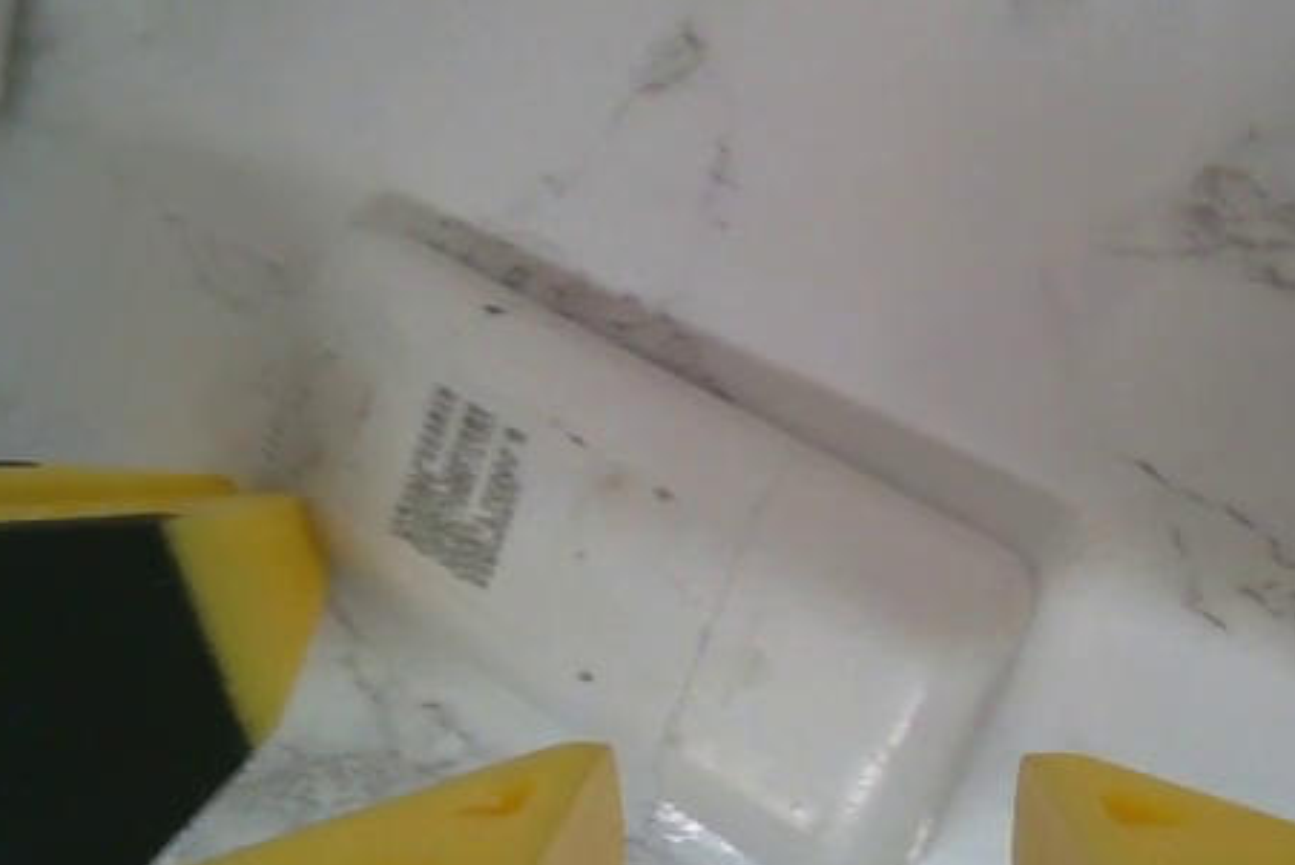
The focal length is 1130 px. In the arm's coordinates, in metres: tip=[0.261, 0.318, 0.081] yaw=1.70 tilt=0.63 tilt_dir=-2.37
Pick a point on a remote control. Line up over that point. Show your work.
Remote control: at (613, 533)
Where the gripper would land: (1004, 670)
Gap right in the picture ≈ -0.053 m
Gap up in the picture ≈ 0.017 m
Picture right, in the arm's axes = (cos(yaw), sin(yaw)) = (cos(1.70), sin(1.70)) = (-0.129, 0.992)
Picture up, in the arm's axes = (-sin(yaw), cos(yaw)) = (-0.992, -0.129)
Move = gap right * picture right + gap up * picture up = -0.053 * (-0.129, 0.992) + 0.017 * (-0.992, -0.129) = (-0.010, -0.055) m
New position = tip + move = (0.261, 0.318) + (-0.010, -0.055) = (0.251, 0.263) m
Distance to move = sqrt((-0.010)^2 + (-0.055)^2) = 0.056 m
Lined up before moving (within 0.02 m)? 0.056 >= 0.02, so no
